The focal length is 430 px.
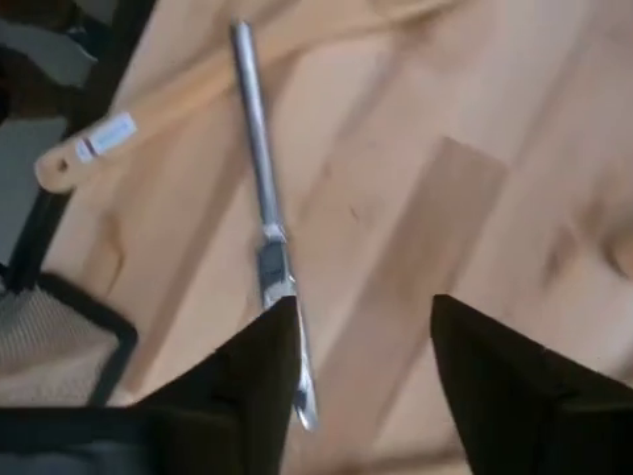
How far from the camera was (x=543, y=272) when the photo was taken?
0.214 meters

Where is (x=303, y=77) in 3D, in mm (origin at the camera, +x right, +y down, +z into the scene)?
(-7, -90, 240)

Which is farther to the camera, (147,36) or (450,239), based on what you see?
(147,36)

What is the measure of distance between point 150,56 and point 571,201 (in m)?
0.253

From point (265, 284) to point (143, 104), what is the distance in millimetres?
128

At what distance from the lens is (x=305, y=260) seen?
0.791 feet

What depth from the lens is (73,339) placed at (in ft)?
0.801

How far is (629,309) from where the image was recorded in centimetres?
20.6

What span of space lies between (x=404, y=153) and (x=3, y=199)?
0.858 ft

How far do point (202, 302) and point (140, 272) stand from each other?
0.044m

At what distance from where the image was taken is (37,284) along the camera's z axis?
0.275 m

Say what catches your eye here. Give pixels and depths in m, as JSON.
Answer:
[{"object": "knife", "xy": [271, 238], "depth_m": 0.241}]

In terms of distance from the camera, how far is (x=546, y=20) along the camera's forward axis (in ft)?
0.695

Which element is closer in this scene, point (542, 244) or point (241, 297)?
point (542, 244)

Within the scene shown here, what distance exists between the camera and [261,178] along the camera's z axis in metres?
0.240

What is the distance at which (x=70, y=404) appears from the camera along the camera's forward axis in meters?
0.251

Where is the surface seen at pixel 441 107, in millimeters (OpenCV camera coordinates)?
(67, -69, 224)
